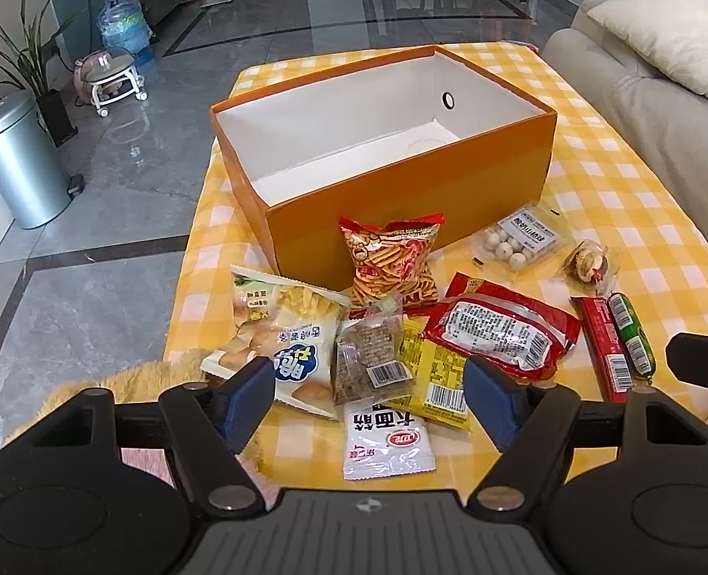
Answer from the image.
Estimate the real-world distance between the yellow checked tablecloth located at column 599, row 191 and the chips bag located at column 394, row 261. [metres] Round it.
About 0.29 metres, straight-line.
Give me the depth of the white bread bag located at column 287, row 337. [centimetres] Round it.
About 33 centimetres.
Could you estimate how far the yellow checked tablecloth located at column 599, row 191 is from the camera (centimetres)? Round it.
47 centimetres.
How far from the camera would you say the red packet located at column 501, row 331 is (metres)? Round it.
Looks like 0.33 metres.
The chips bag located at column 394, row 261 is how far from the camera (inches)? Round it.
The depth is 14 inches.
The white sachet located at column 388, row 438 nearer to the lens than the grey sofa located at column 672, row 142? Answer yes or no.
Yes
